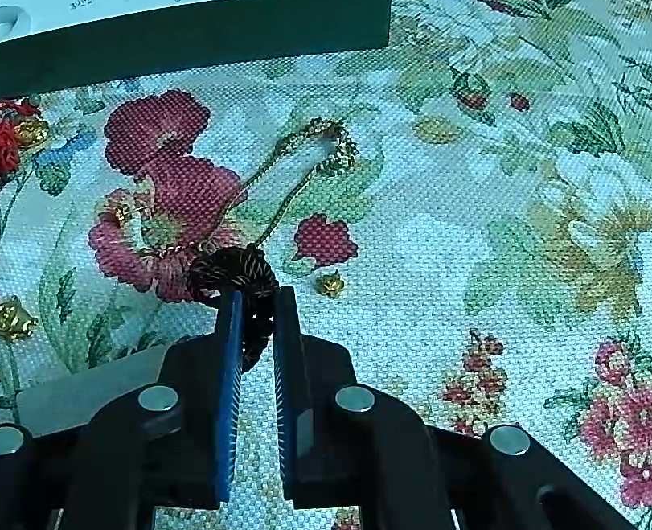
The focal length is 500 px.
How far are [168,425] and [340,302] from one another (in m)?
0.085

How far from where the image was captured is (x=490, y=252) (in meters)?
0.164

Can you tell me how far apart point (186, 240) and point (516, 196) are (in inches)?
4.78

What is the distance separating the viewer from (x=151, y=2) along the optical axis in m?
0.242

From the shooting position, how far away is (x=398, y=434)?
0.077 m

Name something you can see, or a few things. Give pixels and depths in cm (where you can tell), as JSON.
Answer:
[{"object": "floral cloth", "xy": [621, 224], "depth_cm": 16.8}, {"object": "small dark woven bracelet", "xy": [234, 269]}, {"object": "green box", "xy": [113, 63], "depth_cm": 20.1}, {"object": "thin gold chain", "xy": [346, 155]}]

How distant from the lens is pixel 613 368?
0.142 meters

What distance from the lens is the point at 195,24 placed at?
0.619ft

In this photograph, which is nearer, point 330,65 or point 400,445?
point 400,445

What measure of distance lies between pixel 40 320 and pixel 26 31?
195 mm

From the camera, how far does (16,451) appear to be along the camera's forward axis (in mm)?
63

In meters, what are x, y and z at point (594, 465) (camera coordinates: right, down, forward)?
(0.083, 0.064, 0.127)

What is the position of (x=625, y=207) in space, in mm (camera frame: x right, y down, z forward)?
(122, -18, 173)

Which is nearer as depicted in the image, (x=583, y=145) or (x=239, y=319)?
(x=239, y=319)

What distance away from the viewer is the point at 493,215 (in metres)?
0.171

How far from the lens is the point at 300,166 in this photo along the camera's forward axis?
18.2cm

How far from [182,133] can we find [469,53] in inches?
5.50

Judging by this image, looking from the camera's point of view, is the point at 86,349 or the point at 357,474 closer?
the point at 357,474
